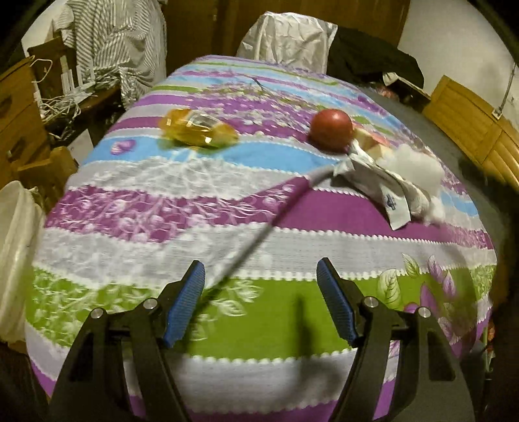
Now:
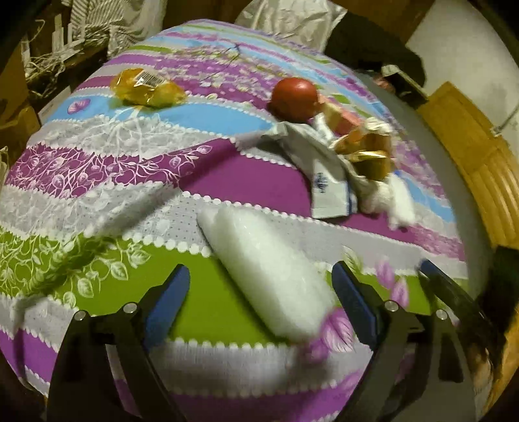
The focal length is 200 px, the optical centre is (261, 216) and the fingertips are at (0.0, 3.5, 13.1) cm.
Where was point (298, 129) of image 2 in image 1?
[362, 162]
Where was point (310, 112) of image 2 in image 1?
[346, 139]
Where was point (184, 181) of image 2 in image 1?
[276, 218]
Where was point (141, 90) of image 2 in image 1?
[196, 131]
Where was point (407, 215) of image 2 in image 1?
[441, 218]
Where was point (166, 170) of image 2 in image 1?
[265, 211]
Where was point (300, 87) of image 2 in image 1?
[336, 118]
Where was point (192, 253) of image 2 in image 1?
[298, 279]
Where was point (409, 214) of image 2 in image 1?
[442, 216]
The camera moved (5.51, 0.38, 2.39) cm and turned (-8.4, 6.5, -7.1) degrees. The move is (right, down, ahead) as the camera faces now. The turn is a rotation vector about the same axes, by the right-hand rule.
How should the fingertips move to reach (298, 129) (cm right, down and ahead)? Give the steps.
Same point in image 1: (362, 162)
Lens distortion: too large to triangulate
Depth ≈ 19.8 cm
Right of the camera ≈ 4.0 cm
Down from the camera ≈ -9.3 cm
From the fingertips = (right, down, depth) − fingertips = (4.0, -9.3, 19.8) − (0.0, 3.5, 13.1) = (4.0, -12.8, 6.7) cm
Is that point where the fingertips would close? no
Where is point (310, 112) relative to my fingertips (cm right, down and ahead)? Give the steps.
Same point in image 1: (346, 139)
Lens distortion: too large to triangulate
Depth ≈ 26.5 cm
Right of the camera ≈ 7.3 cm
Down from the camera ≈ -15.7 cm
From the fingertips = (right, down, depth) − fingertips = (7.3, -15.7, 26.5) − (0.0, 3.5, 13.1) = (7.3, -19.2, 13.4) cm
Is that point where the fingertips would close? no
